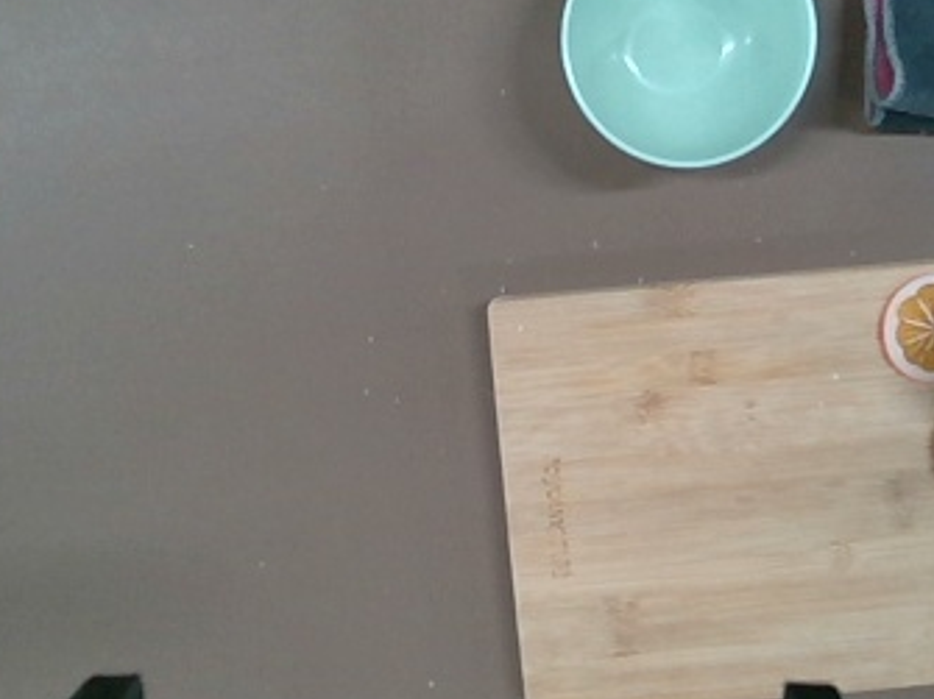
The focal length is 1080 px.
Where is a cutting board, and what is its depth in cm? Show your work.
Location: (726, 491)
Edge pixels: (798, 275), (832, 680)
Size in the image = √((832 − 798)² + (680 − 275)²) = 406 px
Actual size ≈ 23.0 cm
Distance from the camera = focal length × actual size ÷ size in the image = 1080 × 23.0 ÷ 406 = 61.2 cm
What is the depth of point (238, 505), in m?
0.60
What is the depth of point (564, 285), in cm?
57.7
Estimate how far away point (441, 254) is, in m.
0.57
